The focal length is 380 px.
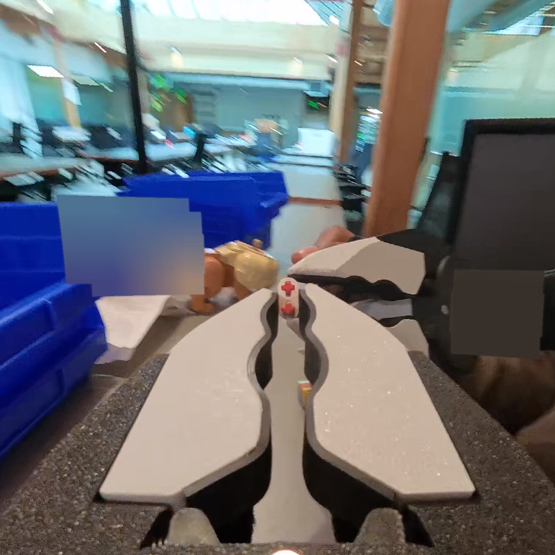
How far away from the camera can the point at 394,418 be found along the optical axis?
2.89 inches

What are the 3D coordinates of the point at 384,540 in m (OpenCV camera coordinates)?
(0.016, 0.040, 0.051)

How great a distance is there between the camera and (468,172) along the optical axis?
765mm

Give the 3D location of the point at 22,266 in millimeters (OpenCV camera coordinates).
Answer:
(-209, -4, 318)

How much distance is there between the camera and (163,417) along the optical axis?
0.246ft

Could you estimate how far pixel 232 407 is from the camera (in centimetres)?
7.7

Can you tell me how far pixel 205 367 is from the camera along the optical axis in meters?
0.089

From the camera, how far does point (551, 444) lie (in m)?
0.247

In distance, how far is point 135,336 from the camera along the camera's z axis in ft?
1.188

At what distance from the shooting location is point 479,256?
2.593 ft

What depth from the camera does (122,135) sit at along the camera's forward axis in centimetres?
525.1
